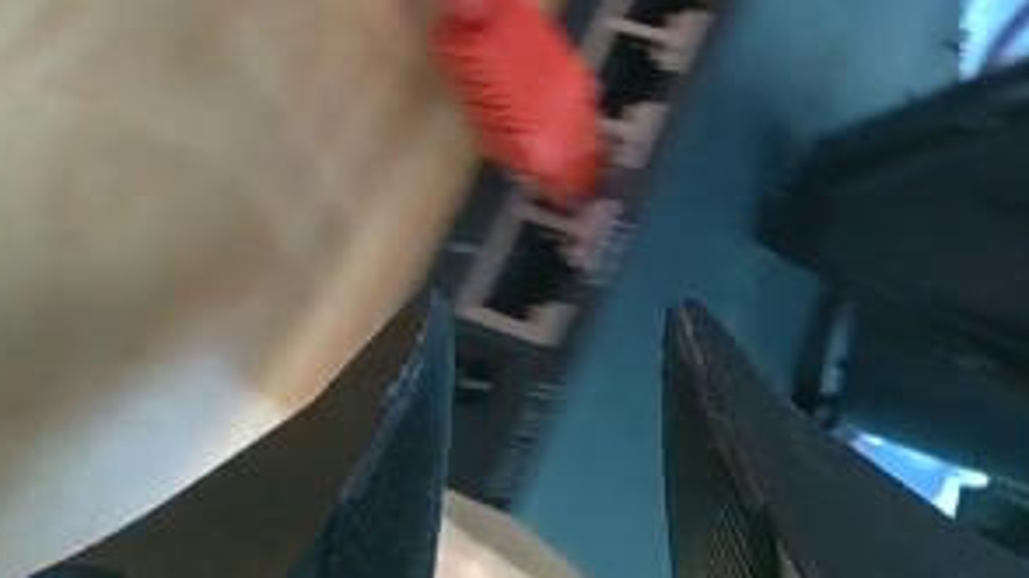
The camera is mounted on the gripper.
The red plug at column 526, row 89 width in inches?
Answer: 0.6
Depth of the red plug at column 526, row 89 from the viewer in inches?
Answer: 6.0
